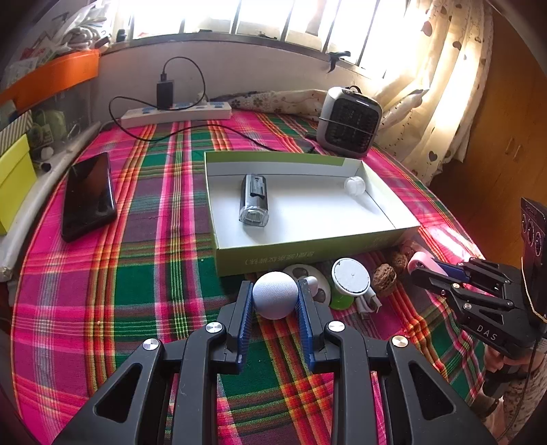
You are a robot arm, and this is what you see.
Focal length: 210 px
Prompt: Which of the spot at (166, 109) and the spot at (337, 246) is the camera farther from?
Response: The spot at (166, 109).

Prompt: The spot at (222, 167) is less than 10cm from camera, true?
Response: No.

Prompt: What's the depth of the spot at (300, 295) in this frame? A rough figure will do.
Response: About 11cm.

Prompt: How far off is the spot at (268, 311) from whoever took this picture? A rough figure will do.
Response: About 11cm.

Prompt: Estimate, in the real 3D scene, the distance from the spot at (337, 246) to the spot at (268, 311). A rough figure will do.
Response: About 10cm.

